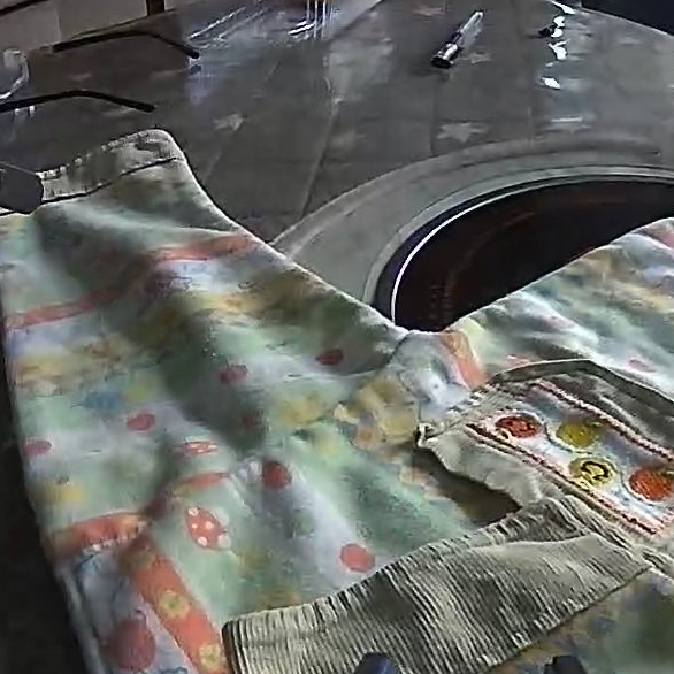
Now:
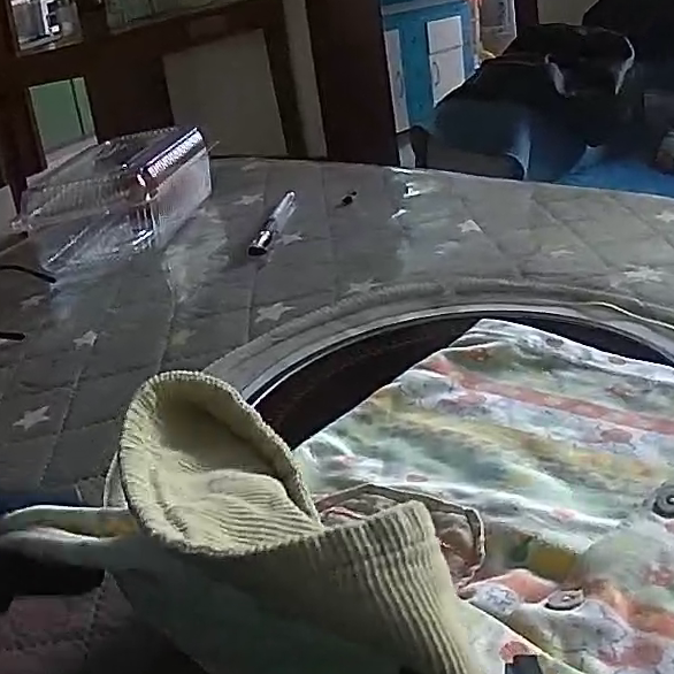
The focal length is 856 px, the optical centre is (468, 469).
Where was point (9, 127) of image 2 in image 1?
out of view
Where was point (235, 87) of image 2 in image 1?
out of view
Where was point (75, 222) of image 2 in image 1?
[227, 0]
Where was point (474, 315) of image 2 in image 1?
out of view
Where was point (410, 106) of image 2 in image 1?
out of view
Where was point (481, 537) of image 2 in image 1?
out of view
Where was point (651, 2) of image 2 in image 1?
out of view
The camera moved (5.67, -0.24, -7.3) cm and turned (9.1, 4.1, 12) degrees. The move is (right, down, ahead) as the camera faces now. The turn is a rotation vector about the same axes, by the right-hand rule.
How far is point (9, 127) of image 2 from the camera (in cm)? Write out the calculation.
Match in image 1: out of view, so can't triangulate
Depth by eye ≈ 355.7 cm
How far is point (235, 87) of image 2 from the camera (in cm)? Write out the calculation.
Match in image 1: out of view, so can't triangulate
Depth by eye ≈ 283.2 cm
